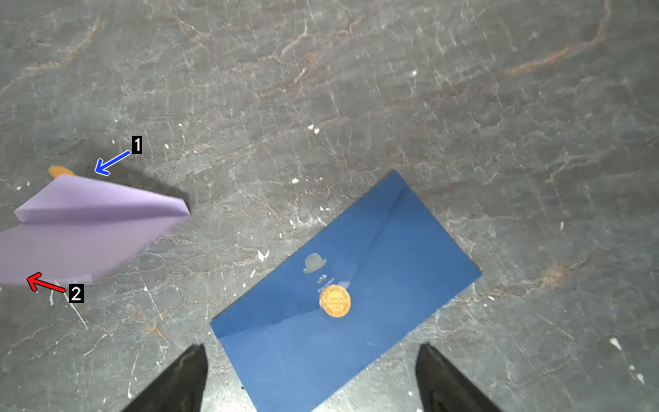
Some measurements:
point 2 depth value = 266 mm.
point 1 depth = 279 mm.
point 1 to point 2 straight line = 136 mm.
